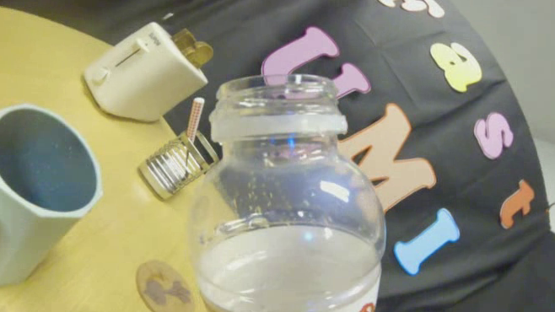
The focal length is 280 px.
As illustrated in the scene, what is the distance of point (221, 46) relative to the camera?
2.755 ft

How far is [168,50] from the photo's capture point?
0.362 metres

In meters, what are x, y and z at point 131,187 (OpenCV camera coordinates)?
(-0.190, 0.037, 0.322)

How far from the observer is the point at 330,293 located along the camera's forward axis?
65 mm

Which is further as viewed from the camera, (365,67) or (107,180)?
(365,67)

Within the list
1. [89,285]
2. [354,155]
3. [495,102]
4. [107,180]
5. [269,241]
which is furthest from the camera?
[495,102]

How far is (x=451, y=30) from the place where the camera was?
940 mm

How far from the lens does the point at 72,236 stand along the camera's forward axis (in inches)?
7.08

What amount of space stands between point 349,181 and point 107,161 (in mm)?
333

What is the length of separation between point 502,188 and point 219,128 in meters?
1.284

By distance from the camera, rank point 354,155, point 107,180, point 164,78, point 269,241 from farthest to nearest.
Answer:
point 354,155
point 164,78
point 107,180
point 269,241

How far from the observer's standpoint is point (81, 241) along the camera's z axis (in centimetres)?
18.5

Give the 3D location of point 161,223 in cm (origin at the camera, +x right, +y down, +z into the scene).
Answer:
(-15.1, 9.3, 32.5)

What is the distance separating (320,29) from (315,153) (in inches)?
37.54

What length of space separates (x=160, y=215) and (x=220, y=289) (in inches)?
11.99

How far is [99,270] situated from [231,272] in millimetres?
188

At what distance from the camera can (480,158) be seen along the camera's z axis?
89.7cm

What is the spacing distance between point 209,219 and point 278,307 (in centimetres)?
3.5

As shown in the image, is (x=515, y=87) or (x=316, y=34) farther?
(x=515, y=87)

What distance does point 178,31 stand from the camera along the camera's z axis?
0.824m

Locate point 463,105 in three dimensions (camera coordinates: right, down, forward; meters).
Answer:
(0.717, -0.274, 0.910)

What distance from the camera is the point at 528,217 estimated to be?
3.004ft
